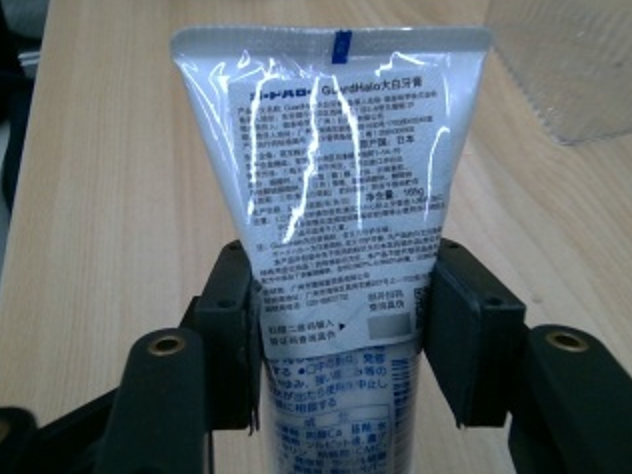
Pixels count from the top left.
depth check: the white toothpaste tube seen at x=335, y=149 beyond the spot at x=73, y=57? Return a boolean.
False
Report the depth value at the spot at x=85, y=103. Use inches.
9.7 inches.
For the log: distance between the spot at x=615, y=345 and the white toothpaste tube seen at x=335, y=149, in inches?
6.5 inches.
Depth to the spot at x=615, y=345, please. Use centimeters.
17.7 centimeters.
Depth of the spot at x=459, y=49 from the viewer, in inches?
3.0 inches.
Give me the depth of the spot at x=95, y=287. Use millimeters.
193 millimeters.
